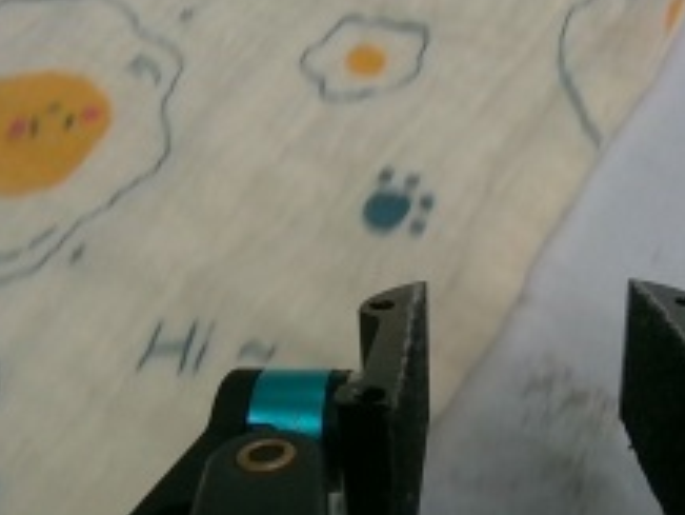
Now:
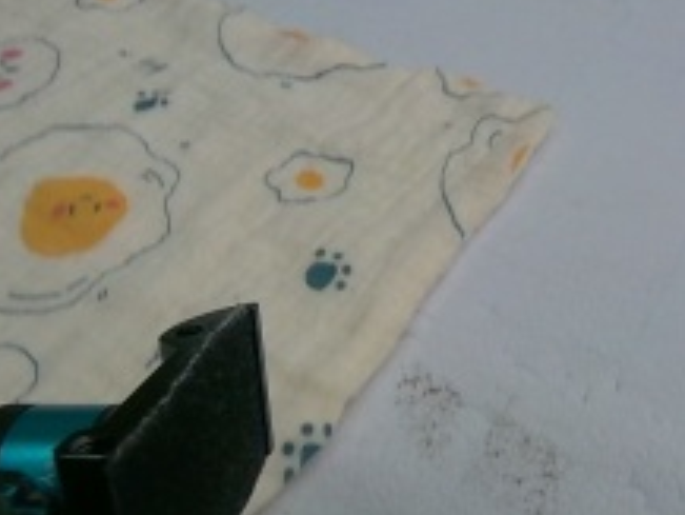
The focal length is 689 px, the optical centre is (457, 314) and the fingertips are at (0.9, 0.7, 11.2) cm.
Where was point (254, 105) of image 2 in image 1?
out of view
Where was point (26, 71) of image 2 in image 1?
out of view
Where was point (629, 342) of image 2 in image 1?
out of view
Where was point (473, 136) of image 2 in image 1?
out of view
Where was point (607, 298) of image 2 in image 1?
out of view
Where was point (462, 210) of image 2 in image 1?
[594, 99]
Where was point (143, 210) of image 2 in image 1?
[132, 120]
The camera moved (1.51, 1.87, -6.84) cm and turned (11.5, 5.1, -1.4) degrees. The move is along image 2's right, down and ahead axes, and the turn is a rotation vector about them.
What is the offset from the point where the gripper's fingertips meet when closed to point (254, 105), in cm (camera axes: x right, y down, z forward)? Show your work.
Same point in image 1: out of view, so can't triangulate
Depth by eye: about 26.5 cm
Right of the camera = (x - centre x) * depth / focal length = (254 - 457) * 26.5 / 689 = -7.8 cm
Down from the camera = (y - centre y) * depth / focal length = (105 - 314) * 26.5 / 689 = -8.0 cm
From the fingertips = (right, down, depth) - fingertips = (-7.8, -8.0, 26.5) - (0.9, 0.7, 11.2) = (-8.7, -8.7, 15.3) cm
Between the fingers? no
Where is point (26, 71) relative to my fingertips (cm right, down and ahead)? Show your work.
Same point in image 1: out of view, so can't triangulate
Depth by eye: about 27.7 cm
Right of the camera: about -17.5 cm
Down from the camera: about -9.9 cm
From the fingertips = (right, down, depth) - fingertips = (-17.5, -9.9, 27.7) - (0.9, 0.7, 11.2) = (-18.4, -10.6, 16.5) cm
Between the fingers? no
